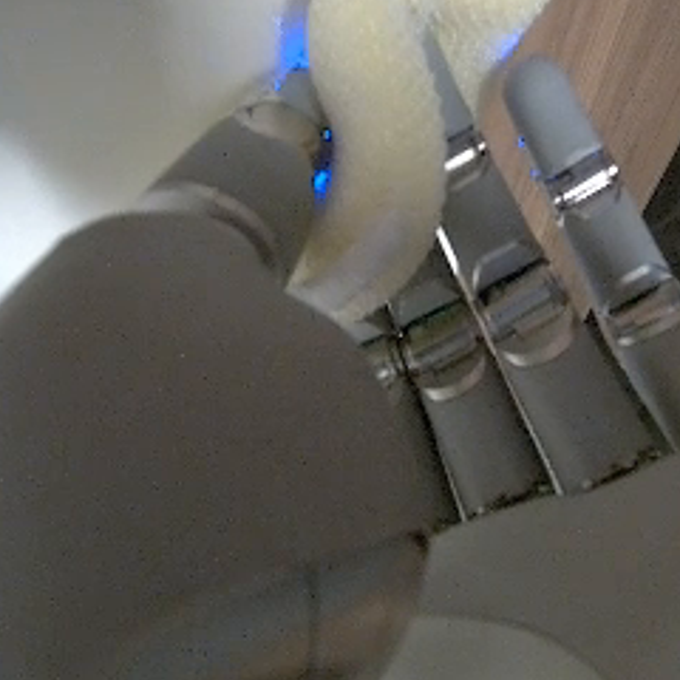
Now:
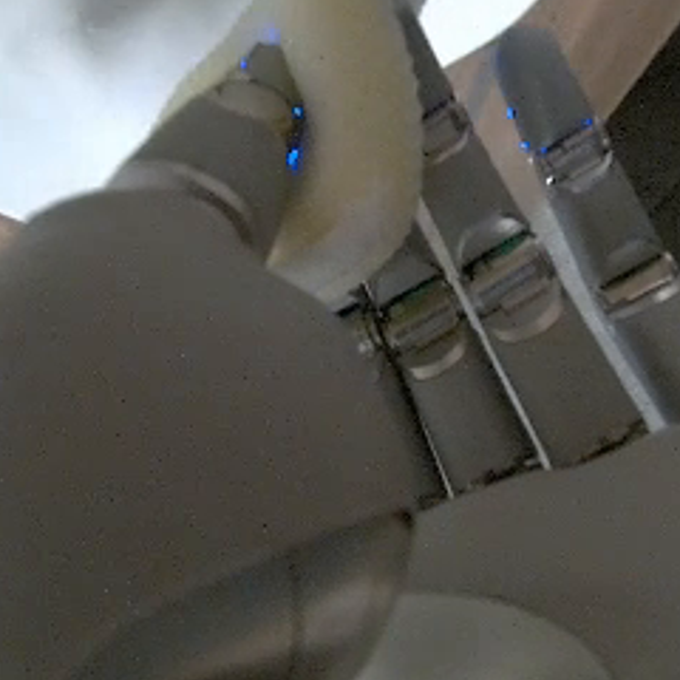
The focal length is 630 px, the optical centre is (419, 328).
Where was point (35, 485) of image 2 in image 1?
on the gripper
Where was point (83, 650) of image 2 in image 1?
on the gripper
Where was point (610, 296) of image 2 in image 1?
on the gripper
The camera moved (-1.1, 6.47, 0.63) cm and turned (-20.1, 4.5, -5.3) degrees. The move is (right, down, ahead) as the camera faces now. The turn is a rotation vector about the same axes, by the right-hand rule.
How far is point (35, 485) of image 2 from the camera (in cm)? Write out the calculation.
Same point in image 1: it moves with the camera, so can't triangulate
Estimated depth ≈ 4.6 cm
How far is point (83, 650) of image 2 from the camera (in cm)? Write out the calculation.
Same point in image 1: it moves with the camera, so can't triangulate
Estimated depth ≈ 4.1 cm
